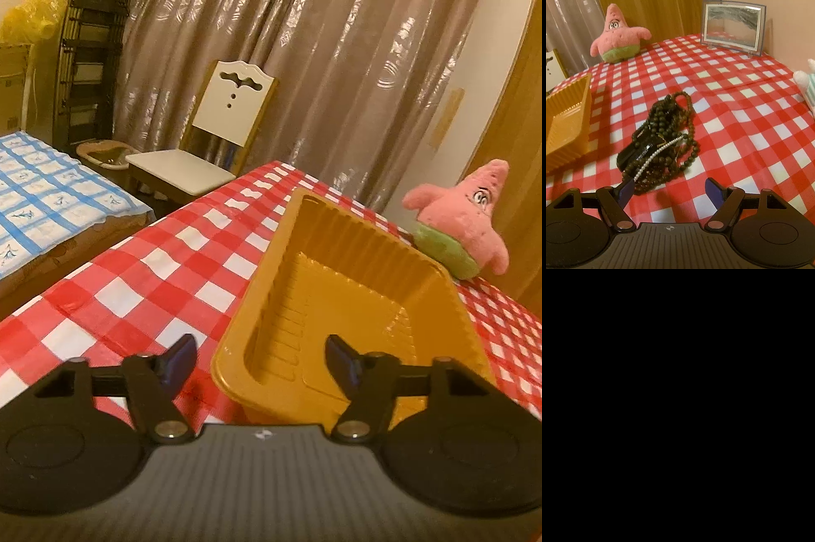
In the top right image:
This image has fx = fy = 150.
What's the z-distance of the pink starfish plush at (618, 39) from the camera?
About 43 cm.
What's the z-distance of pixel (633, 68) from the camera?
About 45 cm.
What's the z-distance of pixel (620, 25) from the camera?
About 44 cm.
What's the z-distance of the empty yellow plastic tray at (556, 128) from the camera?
About 32 cm.
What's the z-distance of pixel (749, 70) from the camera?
About 35 cm.
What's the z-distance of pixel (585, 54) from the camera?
About 116 cm.
